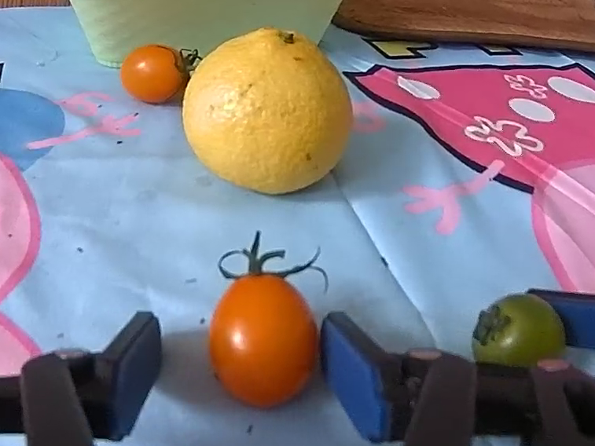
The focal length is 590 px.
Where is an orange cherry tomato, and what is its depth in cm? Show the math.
Position in the image: (263, 330)
Opposite edges: (211, 320), (314, 320)
Size in the image = 314 - 211 = 103 px
True size ≈ 2.6 cm
Depth = focal length · true size / size in the image = 590 · 2.6 / 103 = 14.9 cm
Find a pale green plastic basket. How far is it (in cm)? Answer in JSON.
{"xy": [119, 14], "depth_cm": 28.7}
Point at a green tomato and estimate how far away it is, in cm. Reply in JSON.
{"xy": [520, 330], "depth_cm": 14.5}
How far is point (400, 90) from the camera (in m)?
0.31
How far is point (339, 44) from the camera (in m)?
0.36
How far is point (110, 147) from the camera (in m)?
0.25
